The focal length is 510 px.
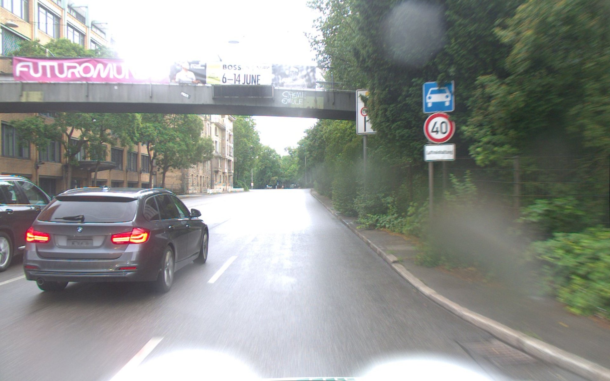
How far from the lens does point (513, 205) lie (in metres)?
10.5

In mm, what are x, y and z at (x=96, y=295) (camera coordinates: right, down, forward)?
(-2398, 1155, 5767)

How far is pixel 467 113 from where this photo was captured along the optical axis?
36.5ft

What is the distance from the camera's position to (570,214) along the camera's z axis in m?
8.09

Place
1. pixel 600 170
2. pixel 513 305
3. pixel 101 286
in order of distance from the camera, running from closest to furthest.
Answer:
pixel 101 286, pixel 513 305, pixel 600 170

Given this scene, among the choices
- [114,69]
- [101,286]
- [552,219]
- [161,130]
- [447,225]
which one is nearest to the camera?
[101,286]

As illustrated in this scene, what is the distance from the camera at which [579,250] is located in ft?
23.7

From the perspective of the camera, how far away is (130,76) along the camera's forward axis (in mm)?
20773

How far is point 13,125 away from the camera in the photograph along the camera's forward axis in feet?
132

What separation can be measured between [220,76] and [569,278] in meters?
16.8

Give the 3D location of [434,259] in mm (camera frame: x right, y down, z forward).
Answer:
(2314, 1278, 9551)

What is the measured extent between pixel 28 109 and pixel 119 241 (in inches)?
732

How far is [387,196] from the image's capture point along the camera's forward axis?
57.3 ft

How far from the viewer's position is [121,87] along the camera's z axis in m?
20.9

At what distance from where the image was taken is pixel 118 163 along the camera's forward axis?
2761 inches

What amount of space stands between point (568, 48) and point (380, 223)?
883 centimetres

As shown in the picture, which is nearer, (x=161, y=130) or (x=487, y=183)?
(x=487, y=183)

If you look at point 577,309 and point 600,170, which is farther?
point 600,170

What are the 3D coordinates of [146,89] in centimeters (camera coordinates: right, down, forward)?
(-668, -383, 2092)

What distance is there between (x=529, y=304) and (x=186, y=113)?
1931 centimetres

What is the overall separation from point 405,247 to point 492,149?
341 cm

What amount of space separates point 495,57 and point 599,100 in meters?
2.13

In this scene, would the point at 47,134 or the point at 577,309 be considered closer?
the point at 577,309
